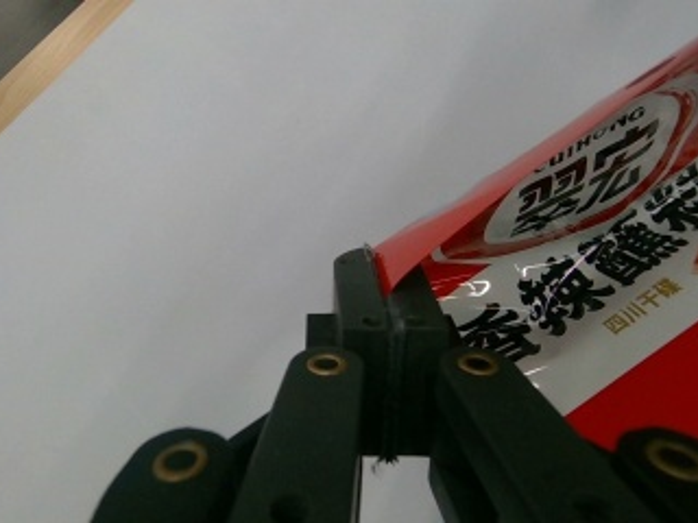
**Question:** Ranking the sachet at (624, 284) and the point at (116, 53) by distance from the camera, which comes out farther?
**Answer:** The point at (116, 53).

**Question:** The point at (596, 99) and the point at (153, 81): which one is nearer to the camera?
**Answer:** The point at (596, 99).

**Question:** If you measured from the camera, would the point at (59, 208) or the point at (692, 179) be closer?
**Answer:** The point at (692, 179).

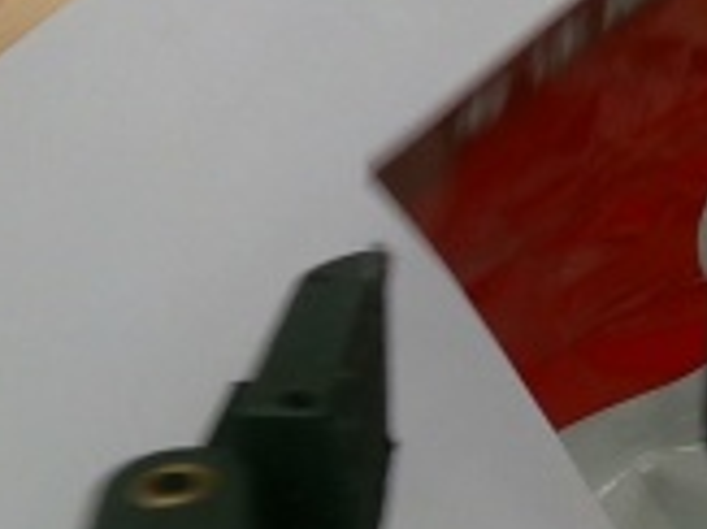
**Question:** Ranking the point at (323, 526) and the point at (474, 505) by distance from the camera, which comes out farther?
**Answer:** The point at (474, 505).

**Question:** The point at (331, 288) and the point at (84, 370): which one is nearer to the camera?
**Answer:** The point at (331, 288).

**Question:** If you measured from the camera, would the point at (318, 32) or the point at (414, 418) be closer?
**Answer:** The point at (414, 418).

